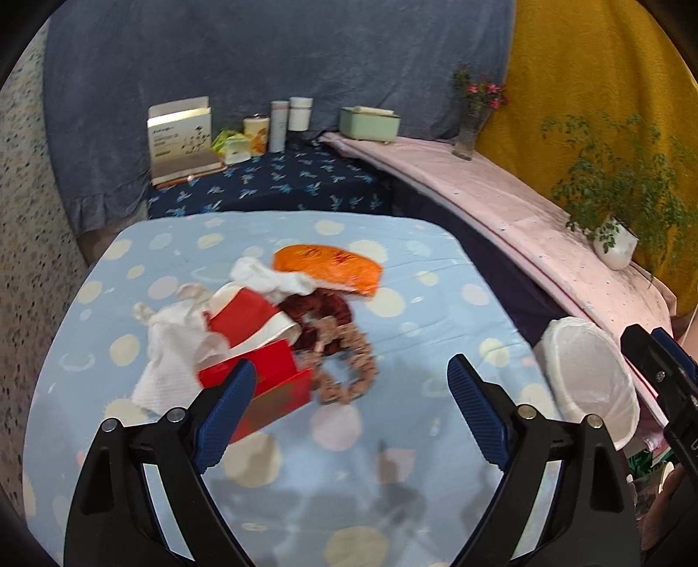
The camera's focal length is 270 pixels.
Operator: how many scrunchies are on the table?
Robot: two
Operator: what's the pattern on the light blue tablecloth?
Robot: It has scattered round dots in cream and pale pink.
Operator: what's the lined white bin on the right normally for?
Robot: It's normally used for throwing away trash.
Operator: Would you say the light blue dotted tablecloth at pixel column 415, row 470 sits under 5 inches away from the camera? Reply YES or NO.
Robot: NO
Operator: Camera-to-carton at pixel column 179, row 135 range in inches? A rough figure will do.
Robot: approximately 24 inches
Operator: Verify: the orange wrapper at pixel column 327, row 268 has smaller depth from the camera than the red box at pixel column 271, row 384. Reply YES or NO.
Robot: NO
